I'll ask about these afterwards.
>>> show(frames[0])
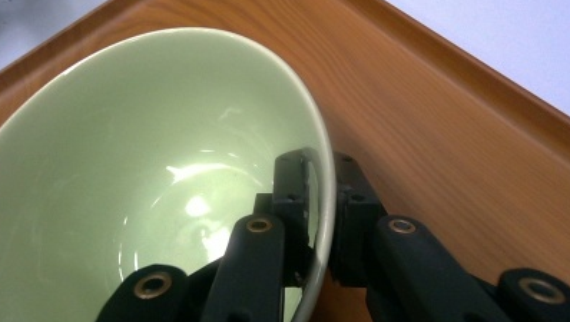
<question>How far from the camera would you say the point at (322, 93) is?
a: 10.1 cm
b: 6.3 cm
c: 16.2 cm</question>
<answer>c: 16.2 cm</answer>
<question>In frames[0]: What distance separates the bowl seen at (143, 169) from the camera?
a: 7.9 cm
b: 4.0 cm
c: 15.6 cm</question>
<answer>c: 15.6 cm</answer>
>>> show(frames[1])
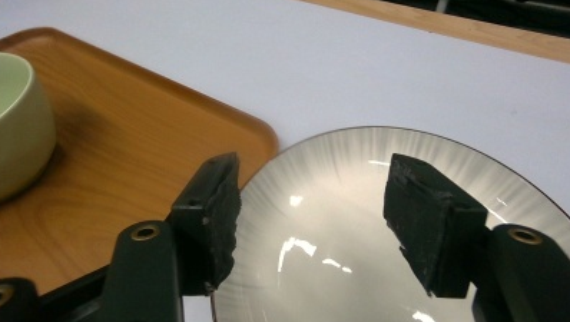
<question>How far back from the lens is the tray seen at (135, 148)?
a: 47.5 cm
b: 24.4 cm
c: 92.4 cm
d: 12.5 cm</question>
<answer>b: 24.4 cm</answer>
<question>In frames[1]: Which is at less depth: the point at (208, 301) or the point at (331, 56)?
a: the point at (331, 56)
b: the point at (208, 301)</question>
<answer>b: the point at (208, 301)</answer>
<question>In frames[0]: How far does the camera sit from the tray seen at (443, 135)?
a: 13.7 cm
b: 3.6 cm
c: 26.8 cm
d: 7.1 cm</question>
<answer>a: 13.7 cm</answer>
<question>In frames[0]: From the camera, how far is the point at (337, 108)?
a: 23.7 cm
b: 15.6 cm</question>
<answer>b: 15.6 cm</answer>
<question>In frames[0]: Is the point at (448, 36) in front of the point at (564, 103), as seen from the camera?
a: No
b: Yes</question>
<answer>a: No</answer>
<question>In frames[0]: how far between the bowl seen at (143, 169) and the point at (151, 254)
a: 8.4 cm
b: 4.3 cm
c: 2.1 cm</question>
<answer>b: 4.3 cm</answer>
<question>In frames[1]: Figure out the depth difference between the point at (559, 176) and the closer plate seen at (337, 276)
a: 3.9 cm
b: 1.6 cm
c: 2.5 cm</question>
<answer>a: 3.9 cm</answer>
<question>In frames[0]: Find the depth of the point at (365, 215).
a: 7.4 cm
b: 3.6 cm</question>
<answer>a: 7.4 cm</answer>
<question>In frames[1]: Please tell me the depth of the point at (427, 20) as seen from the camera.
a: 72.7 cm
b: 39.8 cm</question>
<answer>b: 39.8 cm</answer>
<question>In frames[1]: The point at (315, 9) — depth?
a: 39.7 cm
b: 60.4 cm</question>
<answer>a: 39.7 cm</answer>
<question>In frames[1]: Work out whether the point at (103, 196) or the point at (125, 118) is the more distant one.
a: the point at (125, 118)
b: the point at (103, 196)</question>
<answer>a: the point at (125, 118)</answer>
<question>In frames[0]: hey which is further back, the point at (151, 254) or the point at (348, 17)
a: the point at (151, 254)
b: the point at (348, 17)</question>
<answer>b: the point at (348, 17)</answer>
